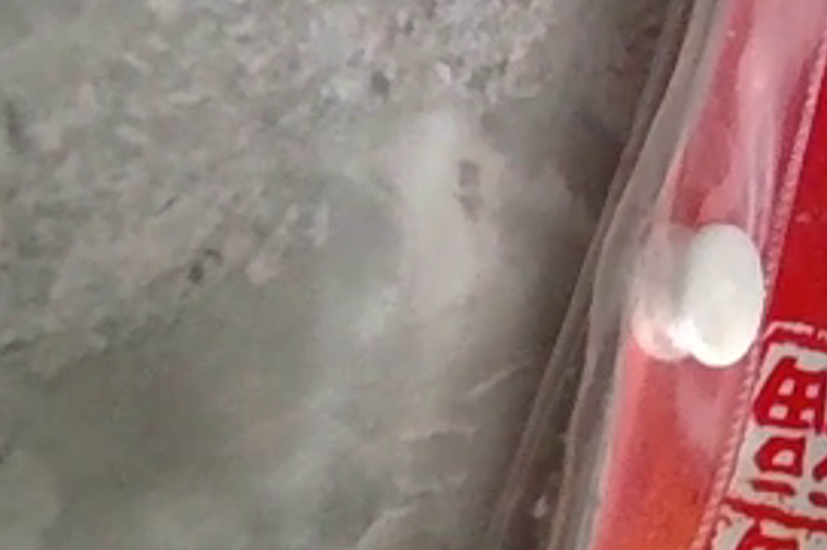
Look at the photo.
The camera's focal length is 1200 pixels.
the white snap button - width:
12 millimetres
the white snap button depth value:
103 millimetres
